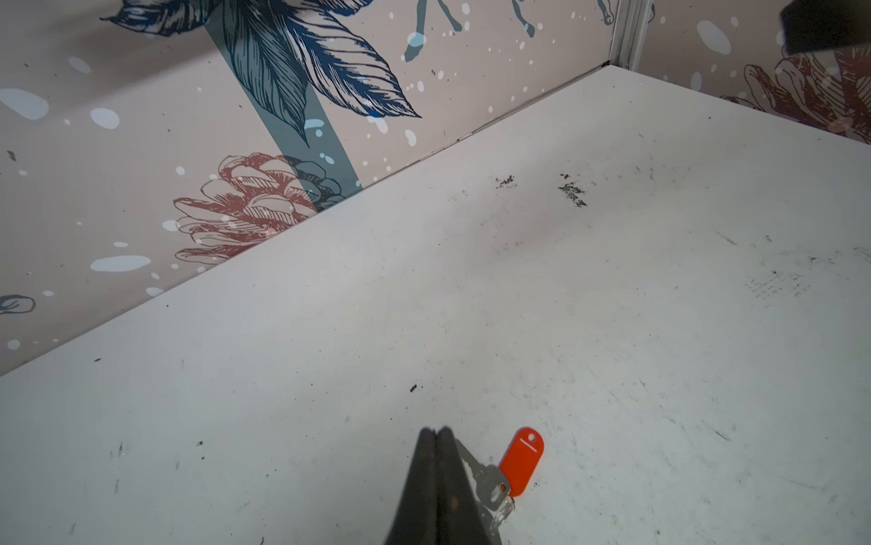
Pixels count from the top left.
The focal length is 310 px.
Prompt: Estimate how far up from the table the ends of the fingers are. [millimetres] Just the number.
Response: 184

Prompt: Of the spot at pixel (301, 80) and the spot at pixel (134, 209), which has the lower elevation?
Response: spot at pixel (134, 209)

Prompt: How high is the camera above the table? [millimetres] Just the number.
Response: 286

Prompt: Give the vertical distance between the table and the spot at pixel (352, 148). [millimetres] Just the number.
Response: 48

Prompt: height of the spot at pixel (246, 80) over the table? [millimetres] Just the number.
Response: 181

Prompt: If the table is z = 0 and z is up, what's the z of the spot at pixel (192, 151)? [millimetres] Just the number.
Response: 135

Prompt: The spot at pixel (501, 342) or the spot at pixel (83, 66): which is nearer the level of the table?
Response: spot at pixel (501, 342)

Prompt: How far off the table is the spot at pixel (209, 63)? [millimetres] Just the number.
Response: 210

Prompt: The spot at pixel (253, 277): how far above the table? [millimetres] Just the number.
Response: 0

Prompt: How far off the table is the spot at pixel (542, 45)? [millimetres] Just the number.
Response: 64

